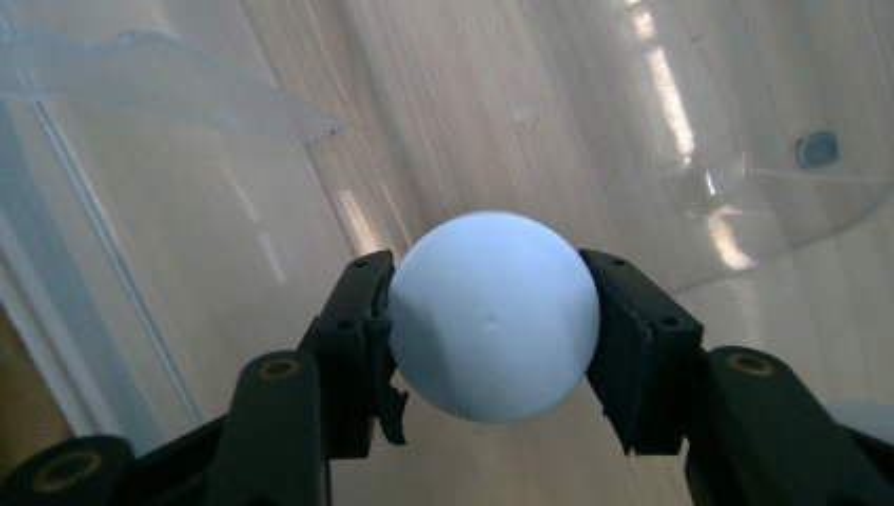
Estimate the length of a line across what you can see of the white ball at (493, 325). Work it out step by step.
True size ≈ 4.0 cm
Opposite edges: (493, 211), (493, 422)
Apparent size = 422 − 211 = 211 px
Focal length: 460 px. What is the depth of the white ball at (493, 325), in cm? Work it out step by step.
Depth = focal length × true size / apparent size = 460 × 4.0 / 211 = 8.7 cm
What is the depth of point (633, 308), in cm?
7.7
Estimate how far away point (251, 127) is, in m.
0.150
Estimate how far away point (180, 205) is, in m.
0.154
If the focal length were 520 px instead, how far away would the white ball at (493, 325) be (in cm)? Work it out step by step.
Depth = focal length × true size / apparent size = 520 × 4.0 / 211 = 9.9 cm
